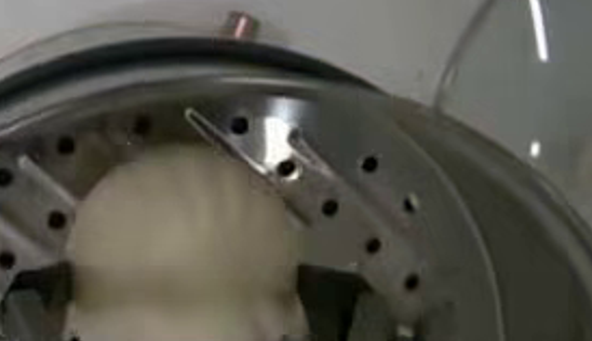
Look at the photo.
Q1. Less than 100 centimetres between the lens and point (573, 72)? Answer yes or no.
A1. Yes.

Q2. How far into the scene is point (312, 184), counting from the camera? No need to be exact. Don't use digits.
A2. Twenty-seven centimetres.

Q3. If I'm looking through this camera, how far away is point (292, 31)? No need to be exact. Don't use digits.
A3. Forty-one centimetres.

Q4. What's the difference between how far point (558, 147) is and how far point (286, 160) is from the camera? No need to be exact. Don't use digits.
A4. Twenty-three centimetres.

Q5. Work out how far point (398, 141) is from the camera's viewpoint. No need to be exact. Don't use digits.
A5. Twenty-eight centimetres.

